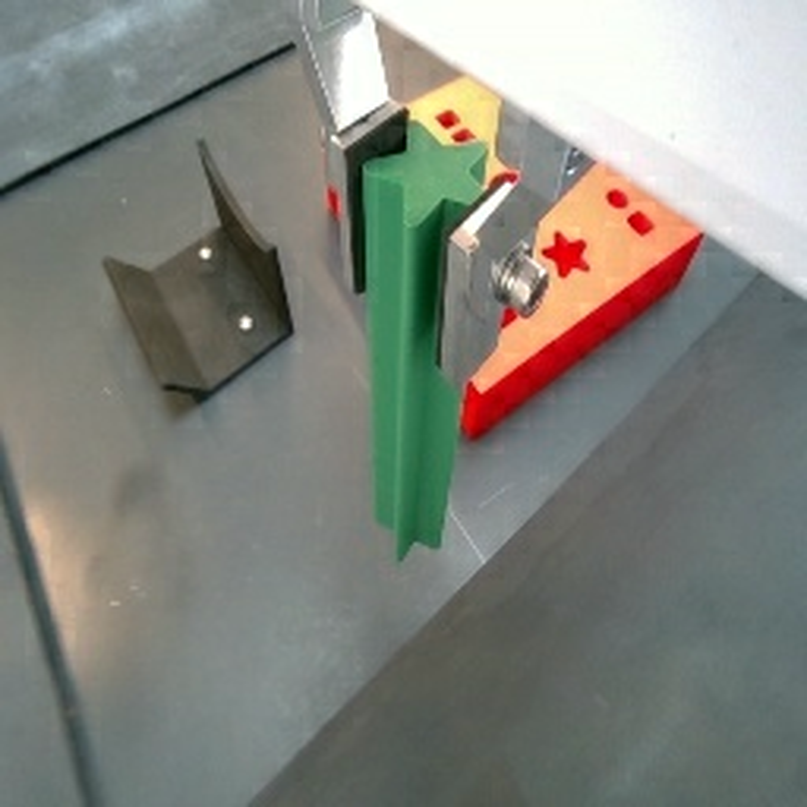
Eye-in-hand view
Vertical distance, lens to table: 324 millimeters
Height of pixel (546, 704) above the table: 83 millimeters
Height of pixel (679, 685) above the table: 113 millimeters
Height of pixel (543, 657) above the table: 70 millimeters
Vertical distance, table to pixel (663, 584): 89 millimeters
